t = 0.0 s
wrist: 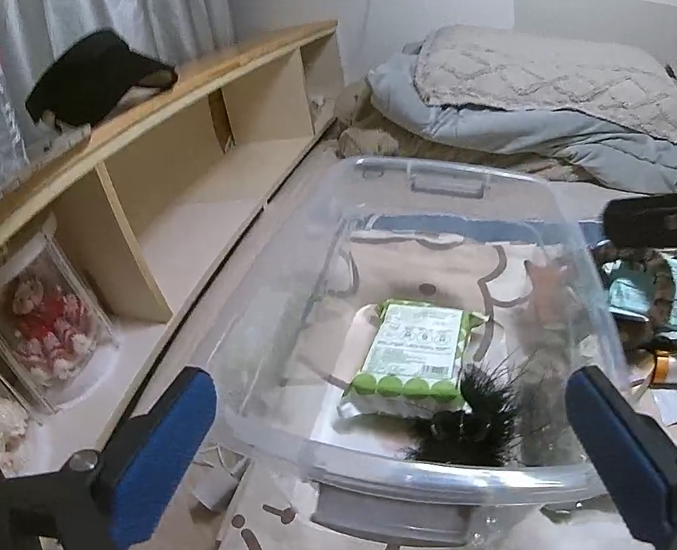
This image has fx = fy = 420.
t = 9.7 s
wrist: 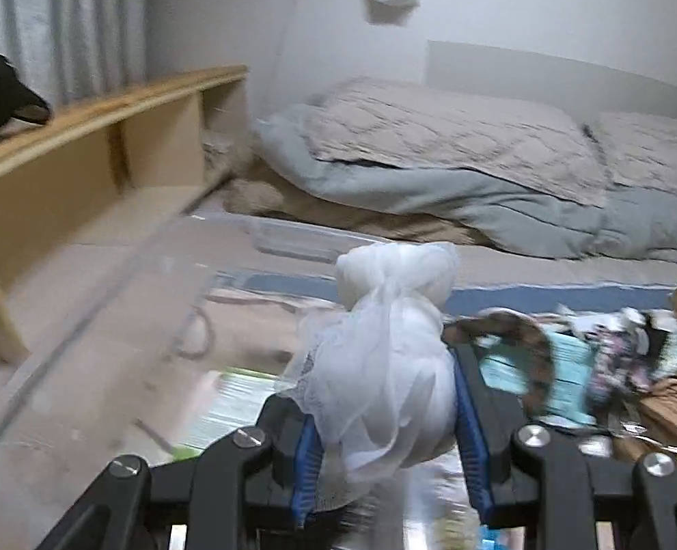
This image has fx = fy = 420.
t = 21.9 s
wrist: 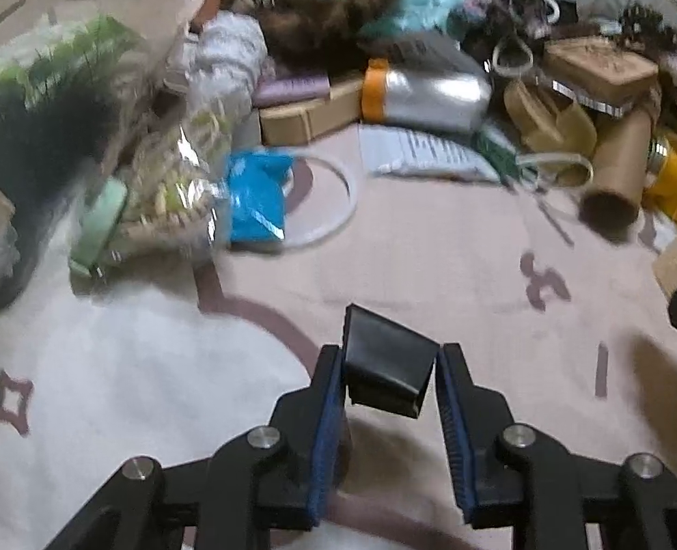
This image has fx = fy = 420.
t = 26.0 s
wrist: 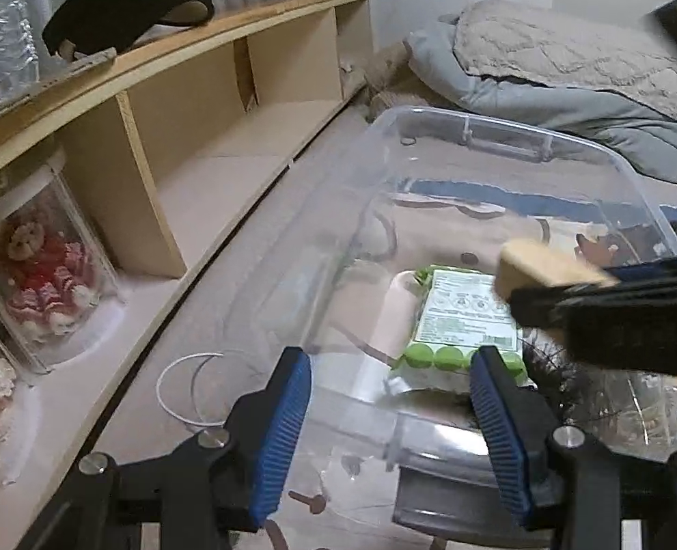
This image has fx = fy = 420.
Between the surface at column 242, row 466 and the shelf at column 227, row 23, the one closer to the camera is the surface at column 242, row 466.
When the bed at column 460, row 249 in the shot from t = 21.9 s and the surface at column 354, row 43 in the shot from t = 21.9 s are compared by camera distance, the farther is the surface at column 354, row 43 in the shot from t = 21.9 s.
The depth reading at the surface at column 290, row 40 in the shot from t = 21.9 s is 25.4 cm.
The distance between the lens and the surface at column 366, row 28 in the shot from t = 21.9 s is 25.7 cm.
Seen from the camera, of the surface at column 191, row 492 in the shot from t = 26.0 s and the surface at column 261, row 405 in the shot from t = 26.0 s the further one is the surface at column 261, row 405 in the shot from t = 26.0 s.
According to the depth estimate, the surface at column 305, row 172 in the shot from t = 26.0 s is 77.2 cm from the camera.
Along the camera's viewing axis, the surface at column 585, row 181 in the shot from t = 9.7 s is 80.1 cm out.
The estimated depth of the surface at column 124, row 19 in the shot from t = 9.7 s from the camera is 94.2 cm.
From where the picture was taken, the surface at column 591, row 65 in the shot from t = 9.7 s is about 101.8 cm away.
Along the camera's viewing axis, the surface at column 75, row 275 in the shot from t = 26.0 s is 43.7 cm out.
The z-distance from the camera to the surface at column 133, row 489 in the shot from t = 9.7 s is 6.5 cm.
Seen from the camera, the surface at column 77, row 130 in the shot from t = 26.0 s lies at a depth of 39.9 cm.
